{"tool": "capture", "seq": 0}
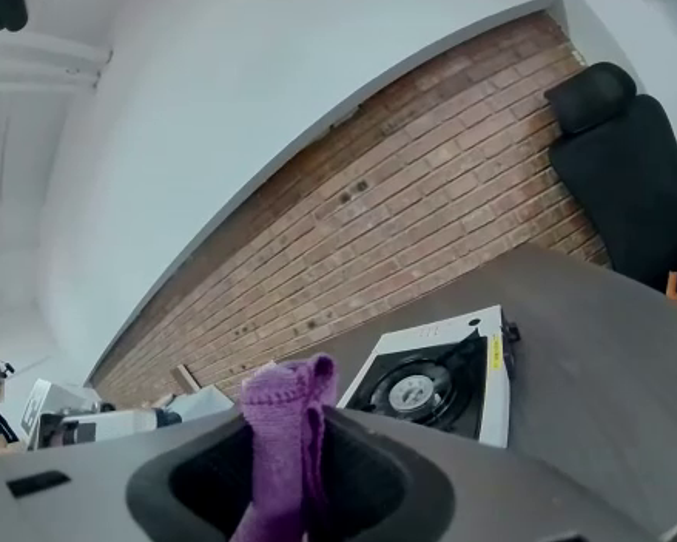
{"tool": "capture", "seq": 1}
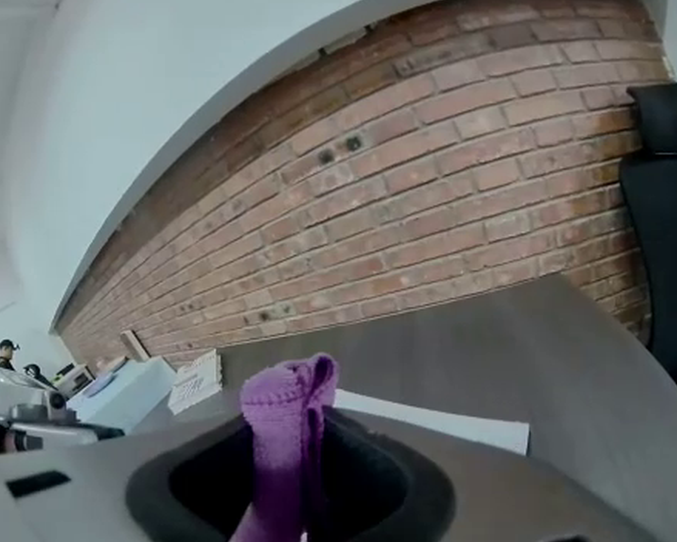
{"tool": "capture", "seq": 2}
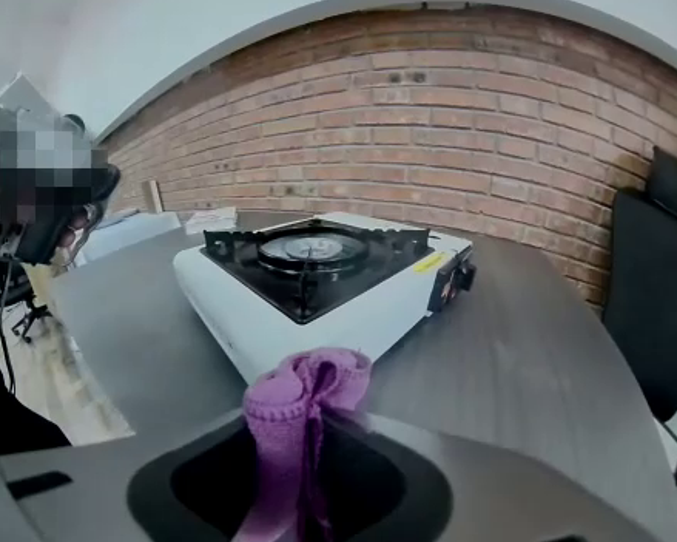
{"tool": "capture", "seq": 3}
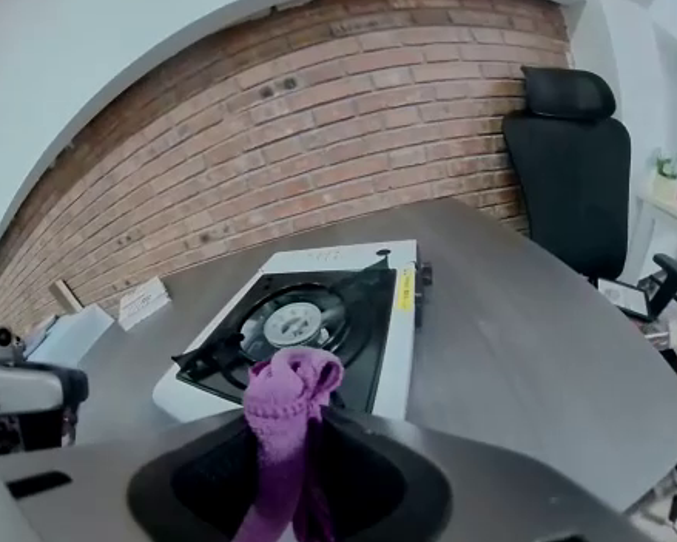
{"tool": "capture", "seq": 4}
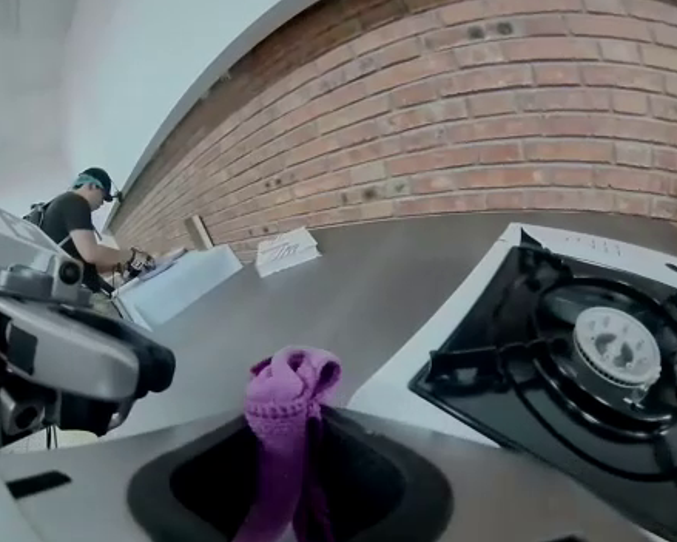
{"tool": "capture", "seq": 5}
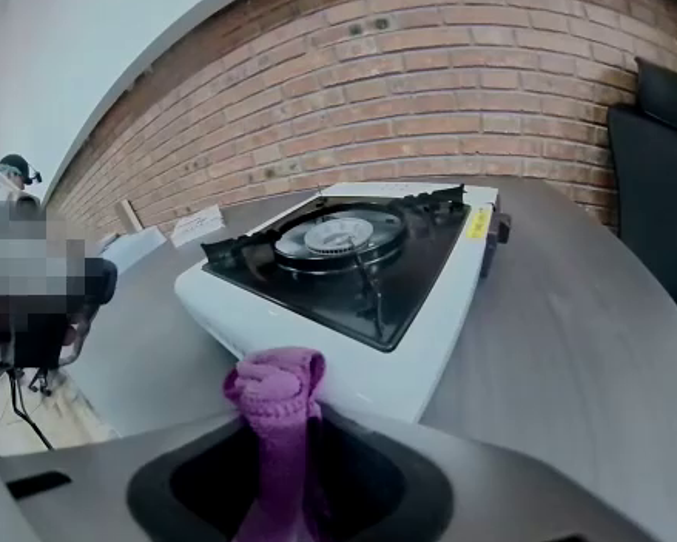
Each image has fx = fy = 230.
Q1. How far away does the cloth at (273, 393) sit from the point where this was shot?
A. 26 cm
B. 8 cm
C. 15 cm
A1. B.

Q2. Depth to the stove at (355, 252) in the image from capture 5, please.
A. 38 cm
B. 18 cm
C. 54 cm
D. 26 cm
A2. B.

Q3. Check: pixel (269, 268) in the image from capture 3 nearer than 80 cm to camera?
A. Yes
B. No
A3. A.

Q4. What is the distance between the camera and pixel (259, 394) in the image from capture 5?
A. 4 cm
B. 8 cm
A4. B.

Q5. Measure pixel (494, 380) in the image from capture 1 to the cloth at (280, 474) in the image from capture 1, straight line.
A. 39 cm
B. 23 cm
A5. A.

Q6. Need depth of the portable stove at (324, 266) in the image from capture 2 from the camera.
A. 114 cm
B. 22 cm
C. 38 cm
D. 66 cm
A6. B.

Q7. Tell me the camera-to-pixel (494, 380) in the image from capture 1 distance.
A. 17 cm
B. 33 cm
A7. B.

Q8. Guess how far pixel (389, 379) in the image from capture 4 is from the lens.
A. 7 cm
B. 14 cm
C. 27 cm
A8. B.

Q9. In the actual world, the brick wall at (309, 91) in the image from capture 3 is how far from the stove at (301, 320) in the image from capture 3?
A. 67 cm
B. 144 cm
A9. A.

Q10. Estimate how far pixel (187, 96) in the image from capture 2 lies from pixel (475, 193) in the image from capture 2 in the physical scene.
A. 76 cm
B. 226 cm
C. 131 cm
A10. C.

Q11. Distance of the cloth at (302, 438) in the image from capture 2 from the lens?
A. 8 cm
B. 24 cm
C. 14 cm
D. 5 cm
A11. A.

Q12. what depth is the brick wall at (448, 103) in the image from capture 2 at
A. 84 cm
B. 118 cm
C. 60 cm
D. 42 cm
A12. C.

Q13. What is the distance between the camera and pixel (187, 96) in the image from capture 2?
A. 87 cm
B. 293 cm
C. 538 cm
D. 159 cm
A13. A.

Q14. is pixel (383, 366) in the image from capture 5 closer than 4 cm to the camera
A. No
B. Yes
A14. A.

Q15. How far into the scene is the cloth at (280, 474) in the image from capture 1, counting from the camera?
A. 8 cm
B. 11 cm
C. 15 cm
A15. A.

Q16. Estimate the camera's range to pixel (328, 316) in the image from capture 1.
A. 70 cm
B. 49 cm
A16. A.

